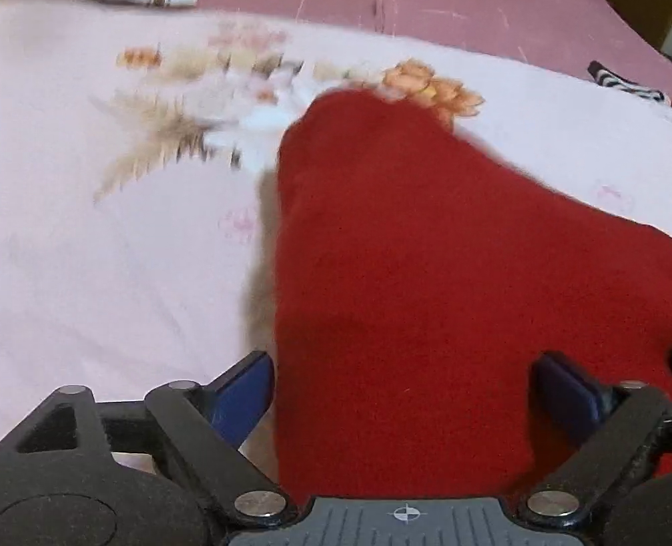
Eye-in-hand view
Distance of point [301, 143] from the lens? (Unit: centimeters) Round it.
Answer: 18
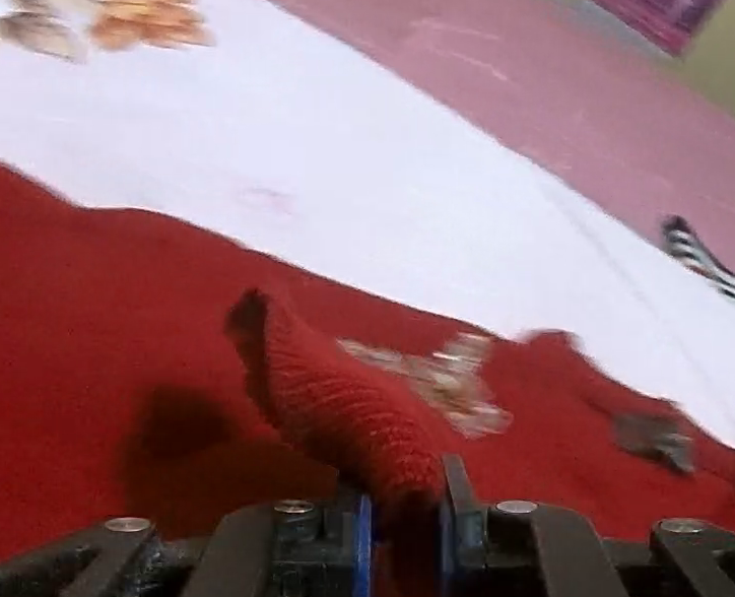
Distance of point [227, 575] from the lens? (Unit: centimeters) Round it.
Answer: 8
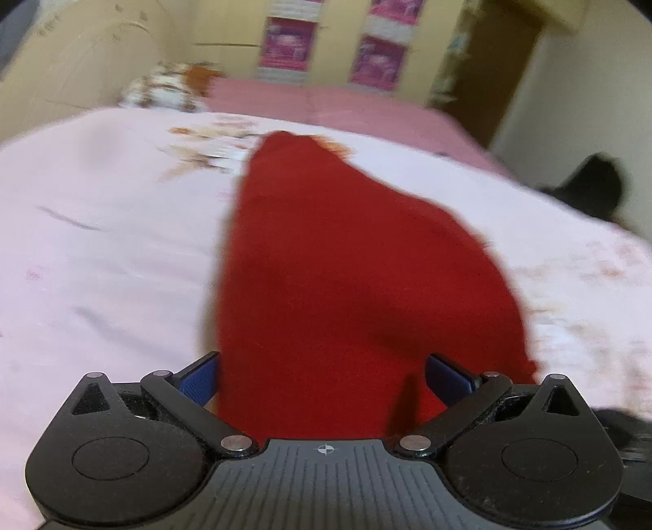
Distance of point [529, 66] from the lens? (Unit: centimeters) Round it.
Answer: 216
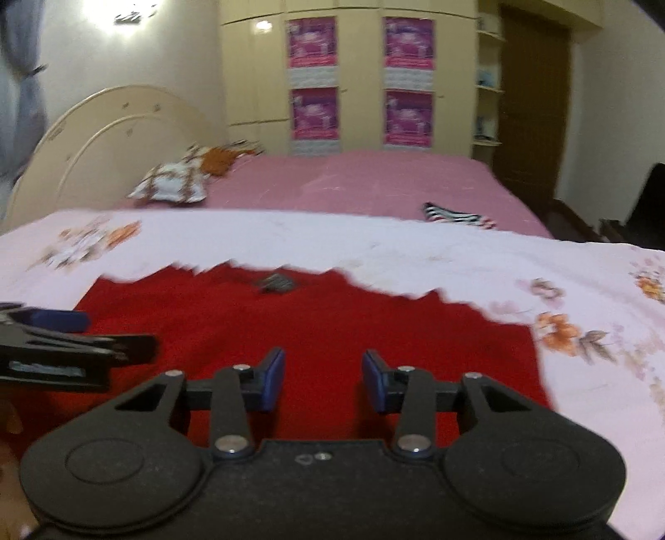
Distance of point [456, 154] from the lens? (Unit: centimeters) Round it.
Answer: 219
